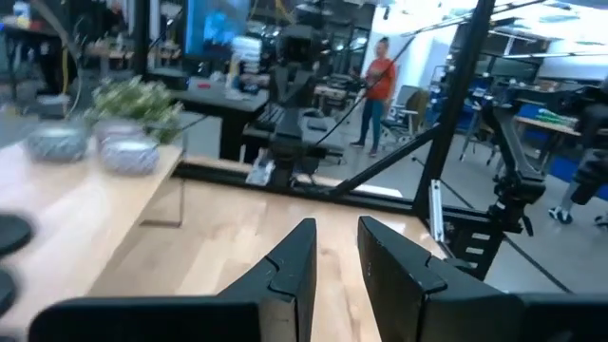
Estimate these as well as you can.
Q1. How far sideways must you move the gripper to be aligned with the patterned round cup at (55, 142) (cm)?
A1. left by 30.4

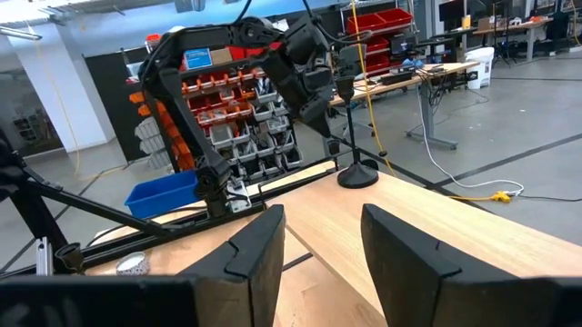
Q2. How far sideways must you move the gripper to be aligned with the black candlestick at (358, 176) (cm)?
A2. right by 9.7

